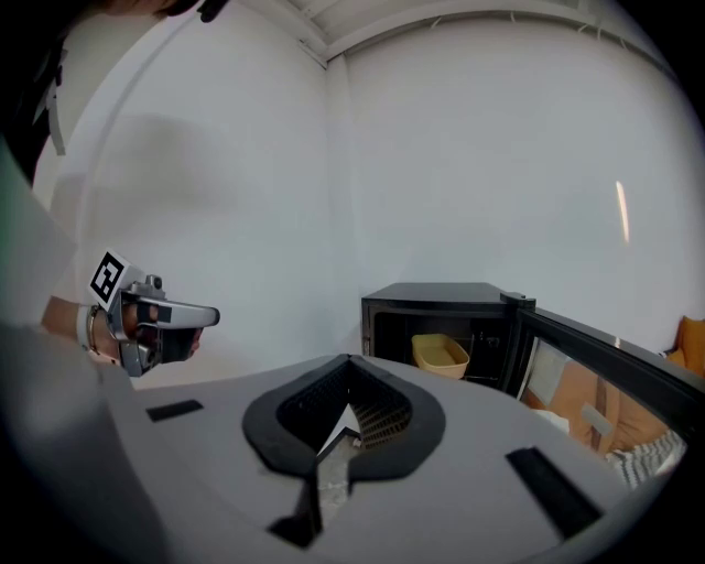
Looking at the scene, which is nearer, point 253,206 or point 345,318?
point 253,206

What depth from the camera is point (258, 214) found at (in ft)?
1.661

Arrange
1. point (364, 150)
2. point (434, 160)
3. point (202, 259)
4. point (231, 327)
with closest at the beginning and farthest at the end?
1. point (202, 259)
2. point (231, 327)
3. point (434, 160)
4. point (364, 150)

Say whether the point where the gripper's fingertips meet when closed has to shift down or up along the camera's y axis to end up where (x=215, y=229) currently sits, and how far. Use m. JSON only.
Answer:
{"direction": "up", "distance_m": 0.189}

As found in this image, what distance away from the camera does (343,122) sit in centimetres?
76.0

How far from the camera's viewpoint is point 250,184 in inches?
18.53

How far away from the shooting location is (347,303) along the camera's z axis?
31.87 inches

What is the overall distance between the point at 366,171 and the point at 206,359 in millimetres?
982

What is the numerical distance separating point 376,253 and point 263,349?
1.991 feet

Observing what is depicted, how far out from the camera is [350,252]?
0.790 meters

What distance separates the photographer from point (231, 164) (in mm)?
405

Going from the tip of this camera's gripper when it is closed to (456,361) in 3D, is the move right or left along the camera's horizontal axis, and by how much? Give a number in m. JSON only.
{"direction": "right", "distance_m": 0.265}

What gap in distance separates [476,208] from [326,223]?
669 millimetres

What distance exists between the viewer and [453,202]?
1.887ft

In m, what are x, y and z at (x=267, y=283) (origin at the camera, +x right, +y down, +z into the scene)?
(-0.298, 0.023, 0.541)

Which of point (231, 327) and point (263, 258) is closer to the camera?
point (231, 327)

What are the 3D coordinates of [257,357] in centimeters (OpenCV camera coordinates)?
(-32.5, 27.4, 48.8)

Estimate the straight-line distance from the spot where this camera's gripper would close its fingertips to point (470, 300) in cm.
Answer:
33.8

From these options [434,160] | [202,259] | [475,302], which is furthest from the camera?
[434,160]

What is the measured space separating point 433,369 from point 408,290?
0.254 metres

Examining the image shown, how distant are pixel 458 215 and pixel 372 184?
415 mm

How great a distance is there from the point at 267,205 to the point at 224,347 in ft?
1.611

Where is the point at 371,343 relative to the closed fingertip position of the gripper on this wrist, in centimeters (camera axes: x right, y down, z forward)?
(5.7, 12.2, 31.4)

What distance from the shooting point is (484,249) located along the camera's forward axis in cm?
53.6

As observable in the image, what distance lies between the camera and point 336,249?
820 mm

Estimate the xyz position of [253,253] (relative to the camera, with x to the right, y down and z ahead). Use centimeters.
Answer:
(-32.6, -7.6, 49.9)

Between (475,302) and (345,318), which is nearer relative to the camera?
(475,302)
